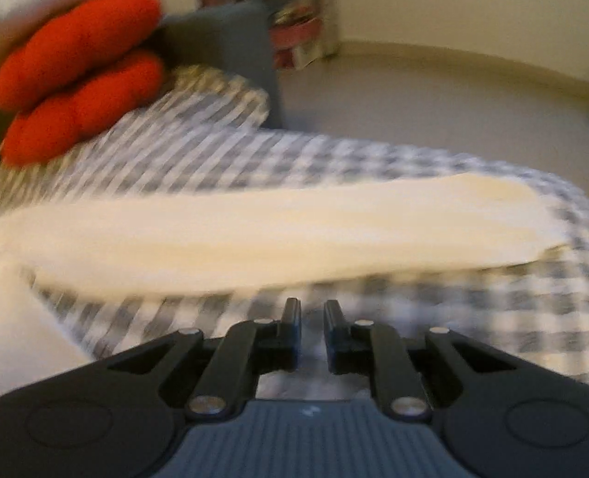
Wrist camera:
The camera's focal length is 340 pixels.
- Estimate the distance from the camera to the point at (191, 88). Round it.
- Maybe 24 inches.
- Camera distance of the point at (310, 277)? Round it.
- Somewhere near 9 inches.
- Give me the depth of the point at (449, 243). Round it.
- About 9 inches.
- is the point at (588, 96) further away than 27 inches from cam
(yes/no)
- yes
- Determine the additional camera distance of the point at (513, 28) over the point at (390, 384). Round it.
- I'd say 49 inches.
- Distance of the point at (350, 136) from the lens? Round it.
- The camera is 46 inches from the point at (350, 136).
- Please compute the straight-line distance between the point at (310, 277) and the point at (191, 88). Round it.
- Best guess: 21 inches.
